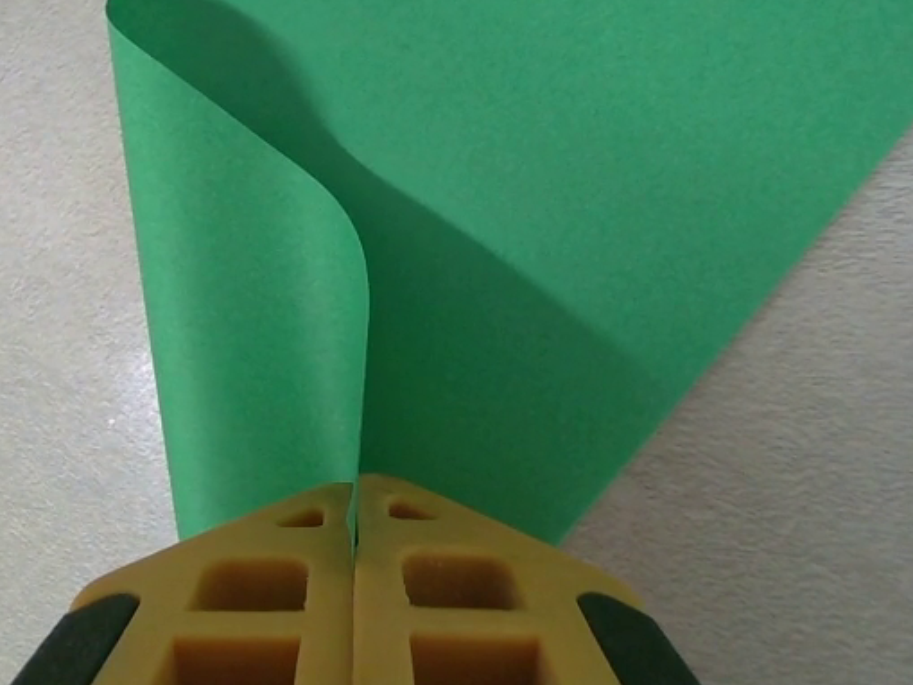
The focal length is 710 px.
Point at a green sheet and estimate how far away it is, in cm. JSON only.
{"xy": [492, 110], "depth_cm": 9.0}
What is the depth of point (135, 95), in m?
0.106
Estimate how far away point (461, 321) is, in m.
0.092
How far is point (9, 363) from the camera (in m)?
0.125
